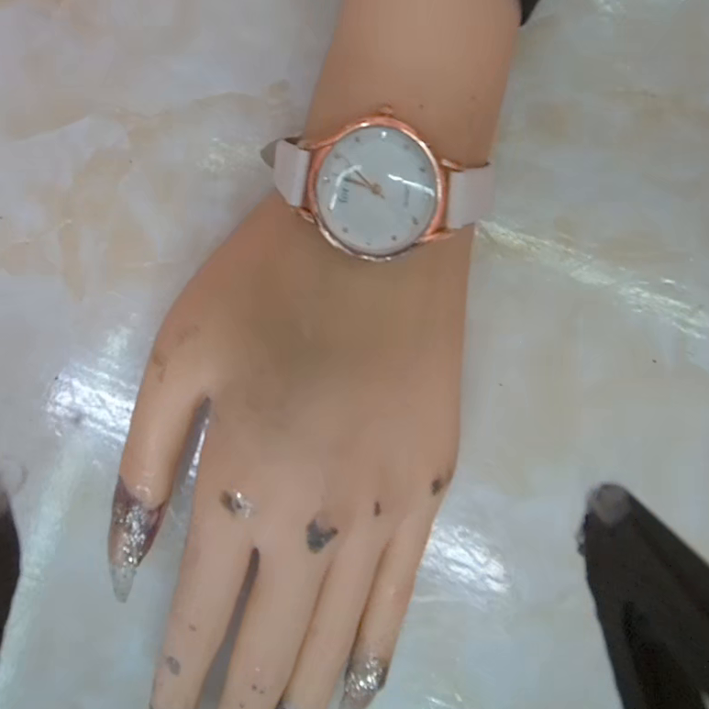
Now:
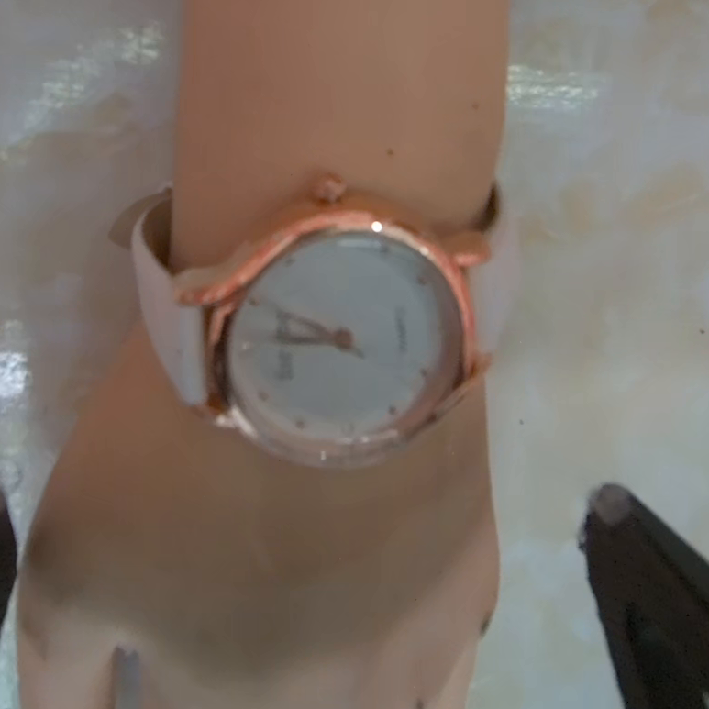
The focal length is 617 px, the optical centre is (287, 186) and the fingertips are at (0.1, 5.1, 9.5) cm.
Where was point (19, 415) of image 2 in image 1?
[175, 259]
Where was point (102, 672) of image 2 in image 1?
[190, 404]
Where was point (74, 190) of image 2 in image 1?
[245, 131]
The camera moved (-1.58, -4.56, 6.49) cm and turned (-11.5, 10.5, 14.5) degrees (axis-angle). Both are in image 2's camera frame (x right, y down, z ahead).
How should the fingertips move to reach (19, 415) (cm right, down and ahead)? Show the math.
Match in image 1: (175, 259)
Lens distortion: small
Without the rotation = (175, 259) rotated by (11.5, -10.5, -14.5) degrees = (62, 178)
Shift in y = 178 - 415 = -237 px
Pixels from centre = 178 - 186 = -8 px
Depth = (focal length * move down - pixels from centre * move ahead) / shift = (617 * (-4.56) - (-8) * 6.49) / (-237) = (-2813.52 - (-51.92)) / (-237) = -2761.6 / (-237) = 11.7 cm
Right of the camera ~ -5.0 cm
Down from the camera ~ 4.0 cm
From the fingertips = (right, down, depth) - fingertips = (-5.0, 4.0, 11.7) - (0.1, 5.1, 9.5) = (-5.1, -1.1, 2.2) cm
Between the fingers? no
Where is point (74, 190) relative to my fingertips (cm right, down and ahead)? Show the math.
Match in image 1: (245, 131)
Lens distortion: small
Without the rotation = (245, 131) rotated by (11.5, -10.5, -14.5) degrees = (96, 28)
Shift in y = 28 - 190 = -162 px
Pixels from centre = 28 - 186 = -158 px
Depth = (focal length * move down - pixels from centre * move ahead) / shift = (617 * (-4.56) - (-158) * 6.49) / (-162) = (-2813.52 - (-1025.42)) / (-162) = -1788.1 / (-162) = 11.0 cm
Right of the camera = (x - centre x) * depth / focal length = (74 - 287) * 11.0 / 617 = -3.8 cm
Down from the camera = (y - centre y) * depth / focal length = (190 - 186) * 11.0 / 617 = 0.1 cm
From the fingertips = (right, down, depth) - fingertips = (-3.8, 0.1, 11.0) - (0.1, 5.1, 9.5) = (-3.9, -5.0, 1.5) cm
Between the fingers? no
